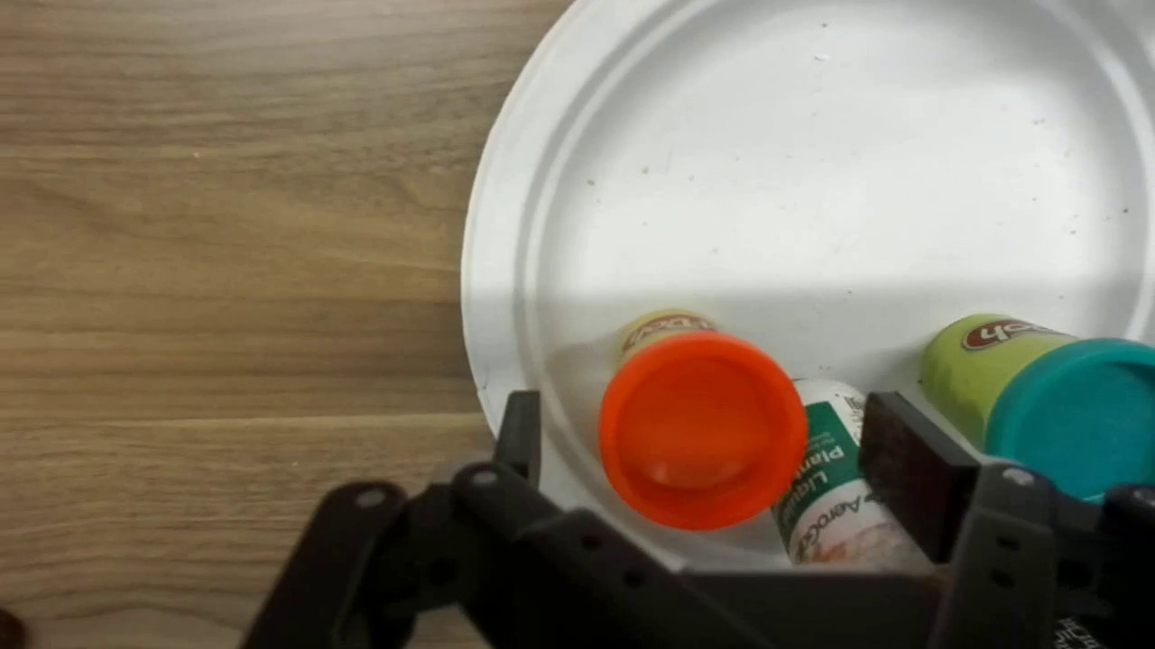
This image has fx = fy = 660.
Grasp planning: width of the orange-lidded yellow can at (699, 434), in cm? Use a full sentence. In reality, the orange-lidded yellow can at (699, 434) is 5.1 cm wide.
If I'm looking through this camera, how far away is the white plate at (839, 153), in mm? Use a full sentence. The range from the camera to the white plate at (839, 153) is 194 mm.
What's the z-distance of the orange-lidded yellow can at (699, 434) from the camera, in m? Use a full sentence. The orange-lidded yellow can at (699, 434) is at a depth of 0.163 m.
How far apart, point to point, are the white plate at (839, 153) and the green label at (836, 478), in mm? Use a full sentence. The distance separating the white plate at (839, 153) and the green label at (836, 478) is roughly 95 mm.
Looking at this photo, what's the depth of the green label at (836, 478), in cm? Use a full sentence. The range from the camera to the green label at (836, 478) is 15.9 cm.
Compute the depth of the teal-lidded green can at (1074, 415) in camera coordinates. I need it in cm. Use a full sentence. From the viewpoint of this photo, the teal-lidded green can at (1074, 415) is 16.4 cm away.
